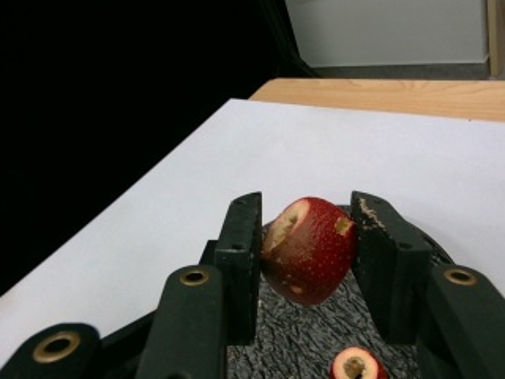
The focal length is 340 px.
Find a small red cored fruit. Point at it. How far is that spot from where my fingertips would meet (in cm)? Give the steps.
Where the fingertips would meet: at (304, 209), depth ≈ 11.2 cm
Small red cored fruit: at (308, 247), depth ≈ 8.7 cm
Ahead = object depth − fingertip depth = 8.7 − 11.2 = -2.5 cm
Right of the fingertips ≈ -0.1 cm
Down from the fingertips ≈ 0.8 cm
Distance = √(ahead² + right² + down²) = √((-2.5)² + (-0.1)² + 0.8²) = 2.6 cm
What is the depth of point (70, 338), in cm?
5.5
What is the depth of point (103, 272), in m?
0.407
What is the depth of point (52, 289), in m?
0.423
